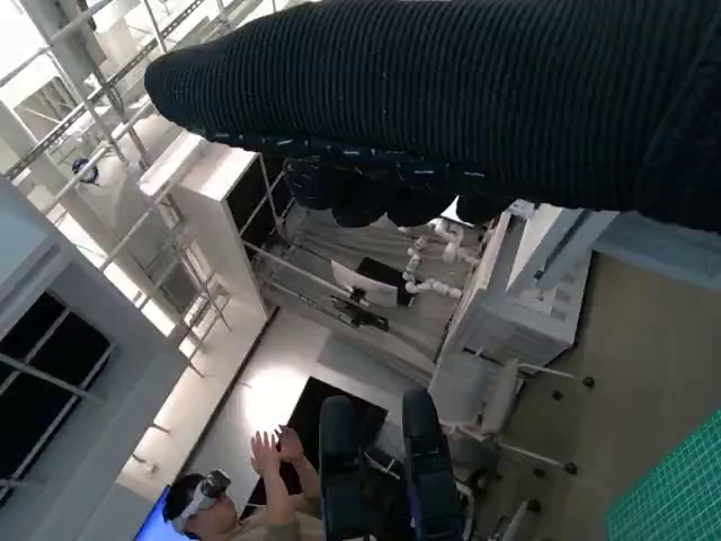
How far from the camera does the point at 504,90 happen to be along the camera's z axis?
6.3 centimetres

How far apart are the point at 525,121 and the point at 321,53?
3.3 cm

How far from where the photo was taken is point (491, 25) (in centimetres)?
6.3

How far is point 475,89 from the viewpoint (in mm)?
64

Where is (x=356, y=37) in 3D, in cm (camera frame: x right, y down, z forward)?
(0.0, -3.5, 6.9)

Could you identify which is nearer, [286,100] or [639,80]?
[639,80]

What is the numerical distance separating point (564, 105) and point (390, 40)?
2.7 cm

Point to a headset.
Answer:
(215, 485)

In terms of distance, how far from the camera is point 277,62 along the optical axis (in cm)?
7.5

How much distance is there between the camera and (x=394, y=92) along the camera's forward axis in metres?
0.07

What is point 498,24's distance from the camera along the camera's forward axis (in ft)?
0.20

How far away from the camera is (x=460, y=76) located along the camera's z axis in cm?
6.4

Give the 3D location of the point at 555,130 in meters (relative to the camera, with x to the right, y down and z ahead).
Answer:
(0.027, -0.019, 0.062)

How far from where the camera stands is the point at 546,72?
0.06 m
